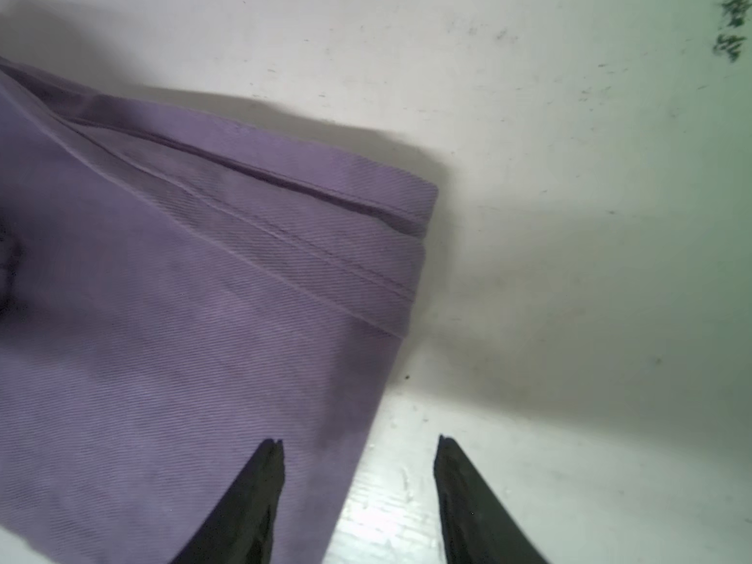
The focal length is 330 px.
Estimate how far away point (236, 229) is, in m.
0.12
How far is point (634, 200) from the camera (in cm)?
14.9
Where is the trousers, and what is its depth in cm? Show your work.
Position in the image: (197, 334)
Edge pixels: (19, 537), (170, 107)
Apparent size = √((170 - 19)² + (537 - 107)²) = 456 px
Real size ≈ 19.1 cm
Depth = focal length · real size / apparent size = 330 · 19.1 / 456 = 13.8 cm
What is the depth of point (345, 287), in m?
0.13
